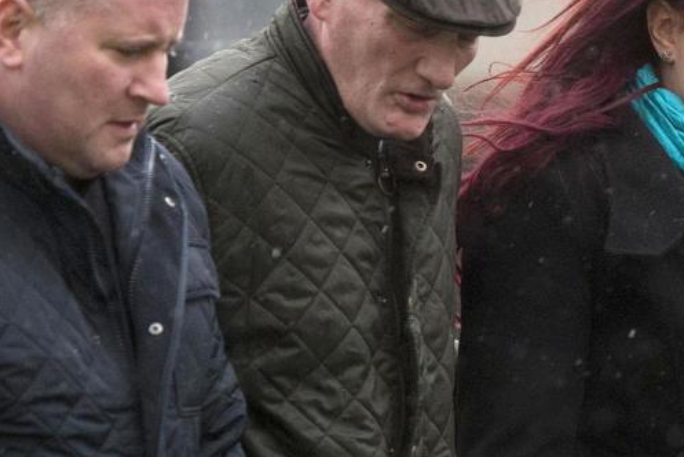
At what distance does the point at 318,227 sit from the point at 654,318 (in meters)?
0.79

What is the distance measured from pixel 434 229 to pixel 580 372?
39 centimetres

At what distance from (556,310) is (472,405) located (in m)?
0.21

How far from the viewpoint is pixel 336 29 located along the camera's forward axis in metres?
6.49

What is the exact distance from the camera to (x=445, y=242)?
6766 millimetres

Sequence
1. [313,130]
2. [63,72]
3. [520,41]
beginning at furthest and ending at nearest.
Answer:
1. [520,41]
2. [313,130]
3. [63,72]

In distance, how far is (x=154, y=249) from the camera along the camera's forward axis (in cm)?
582

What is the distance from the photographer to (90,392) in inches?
216

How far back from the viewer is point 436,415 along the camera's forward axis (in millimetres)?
6624

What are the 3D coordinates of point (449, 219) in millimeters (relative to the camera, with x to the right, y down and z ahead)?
(156, -13, 6844)

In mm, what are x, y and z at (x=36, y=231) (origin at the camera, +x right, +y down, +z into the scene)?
(-362, 4, 5562)

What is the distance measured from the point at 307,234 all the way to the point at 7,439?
1.12 metres

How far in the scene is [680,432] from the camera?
23.1 feet

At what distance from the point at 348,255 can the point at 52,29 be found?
3.67 ft

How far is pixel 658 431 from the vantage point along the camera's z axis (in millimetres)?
7035

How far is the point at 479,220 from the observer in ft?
23.2

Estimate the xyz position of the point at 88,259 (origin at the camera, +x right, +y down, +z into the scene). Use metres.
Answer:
(-0.30, 0.04, 5.64)

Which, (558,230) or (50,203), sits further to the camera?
(558,230)

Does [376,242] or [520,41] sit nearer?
[376,242]

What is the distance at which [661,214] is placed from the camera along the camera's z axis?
7.04m

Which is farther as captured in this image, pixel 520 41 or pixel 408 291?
pixel 520 41

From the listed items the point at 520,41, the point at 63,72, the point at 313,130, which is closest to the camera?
the point at 63,72

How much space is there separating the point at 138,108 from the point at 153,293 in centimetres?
30
